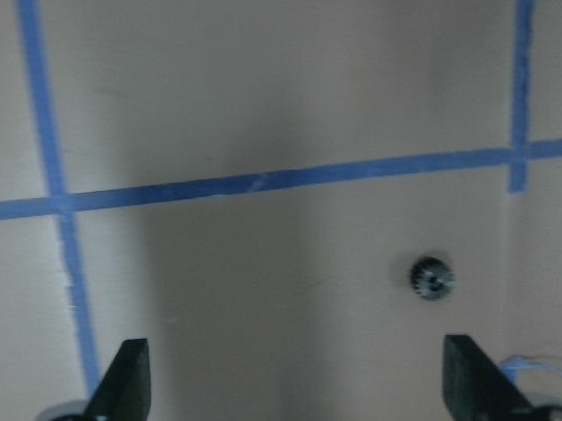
Looking down from my wrist, is the small black toothed bearing gear seen at 431,276 off to my left? Write 1 for yes and 0 for no.
0

If the hand keeps moving straight where it points, how far until the fingertips are level with the small black toothed bearing gear seen at 431,276?
10.5 centimetres.

